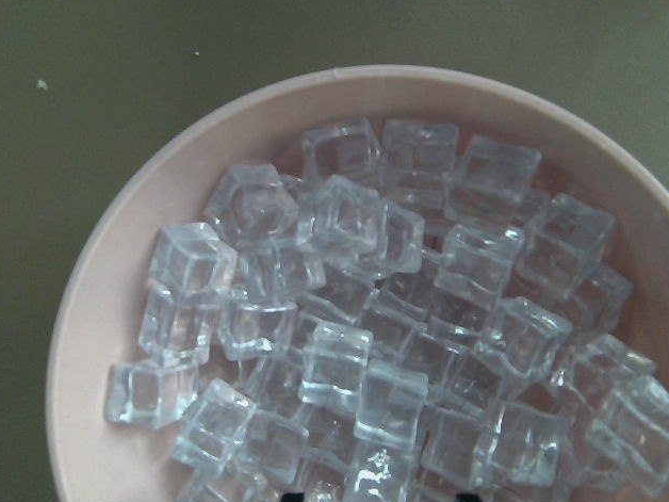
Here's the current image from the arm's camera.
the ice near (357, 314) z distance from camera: 7.3 in
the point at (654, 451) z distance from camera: 5.9 in
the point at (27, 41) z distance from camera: 10.1 in
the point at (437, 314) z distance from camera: 7.1 in
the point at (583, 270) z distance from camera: 6.2 in
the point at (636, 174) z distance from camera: 5.1 in
